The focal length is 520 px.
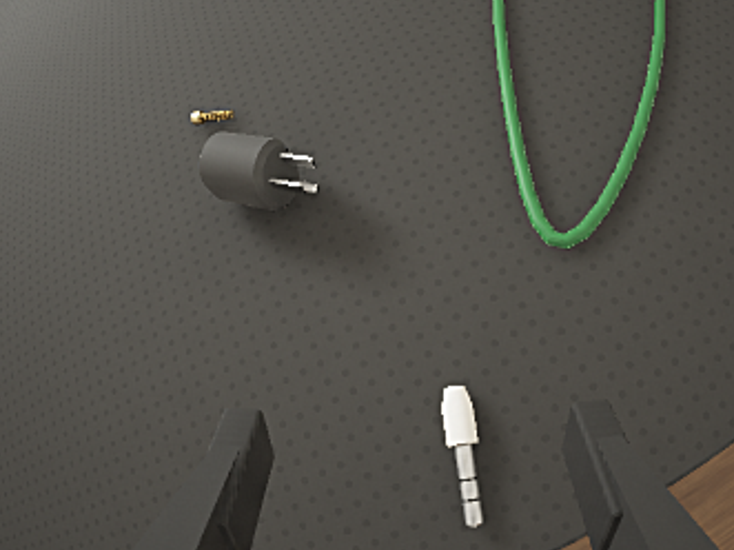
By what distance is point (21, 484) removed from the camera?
0.747ft

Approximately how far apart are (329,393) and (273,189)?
8.9 centimetres

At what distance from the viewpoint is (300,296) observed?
0.220 m

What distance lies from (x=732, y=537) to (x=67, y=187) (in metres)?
0.925

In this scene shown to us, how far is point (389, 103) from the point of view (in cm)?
24.5

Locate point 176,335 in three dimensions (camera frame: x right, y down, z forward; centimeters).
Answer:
(-9.0, 2.9, 23.0)

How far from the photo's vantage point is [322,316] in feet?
0.700

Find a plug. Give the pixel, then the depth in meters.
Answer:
(464, 449), 0.171 meters

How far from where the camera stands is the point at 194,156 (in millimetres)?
269

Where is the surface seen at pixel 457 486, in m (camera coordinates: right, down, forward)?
(0.032, 0.077, 0.174)

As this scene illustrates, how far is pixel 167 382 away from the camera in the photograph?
0.223m

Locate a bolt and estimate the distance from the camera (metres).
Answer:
(211, 116), 0.269 metres

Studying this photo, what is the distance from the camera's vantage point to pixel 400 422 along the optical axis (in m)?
0.189

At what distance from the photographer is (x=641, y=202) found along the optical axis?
192 mm
